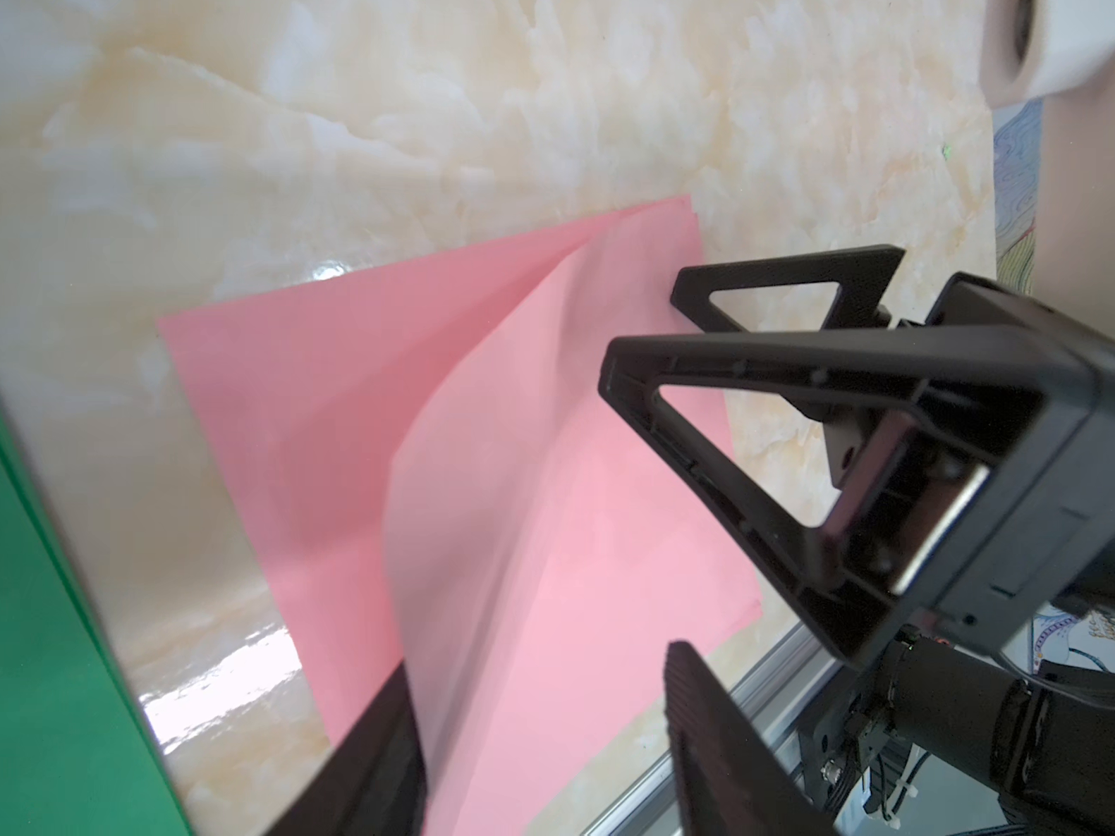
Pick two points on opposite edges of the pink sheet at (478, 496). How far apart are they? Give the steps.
Physical size ~ 19.5 cm
Edge pixels: (424, 258), (548, 800)
Size in pixels = sqrt((548 - 424)**2 + (800 - 258)**2) = 556 px
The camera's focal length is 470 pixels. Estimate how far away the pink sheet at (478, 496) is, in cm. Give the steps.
Distance from the camera = focal length * physical size / size in pixels = 470 * 19.5 / 556 = 16.5 cm
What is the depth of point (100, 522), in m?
0.111
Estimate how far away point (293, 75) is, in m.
0.125
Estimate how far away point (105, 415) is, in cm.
11.0
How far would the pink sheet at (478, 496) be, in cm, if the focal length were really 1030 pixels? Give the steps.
Distance from the camera = focal length * physical size / size in pixels = 1030 * 19.5 / 556 = 36.1 cm
